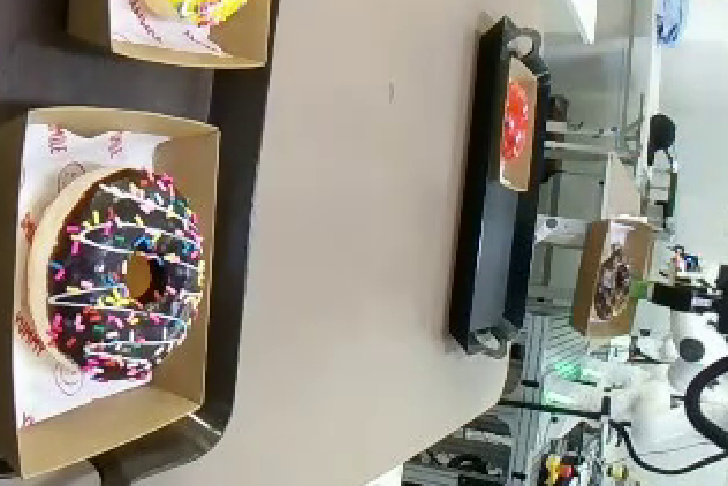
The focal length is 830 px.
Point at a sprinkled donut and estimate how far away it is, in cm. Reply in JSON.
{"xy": [111, 215], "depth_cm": 33.0}
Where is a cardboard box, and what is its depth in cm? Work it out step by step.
Position in the image: (86, 431)
Edge pixels: (94, 454), (102, 108)
Span in pixels = sqrt((102 - 94)^2 + (454 - 108)^2) = 346 px
Physical span: about 15.0 cm
Distance = focal length * physical span / span in pixels = 830 * 15.0 / 346 = 36.0 cm
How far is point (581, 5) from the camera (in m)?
1.580
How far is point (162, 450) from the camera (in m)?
0.420
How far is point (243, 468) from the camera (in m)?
0.544
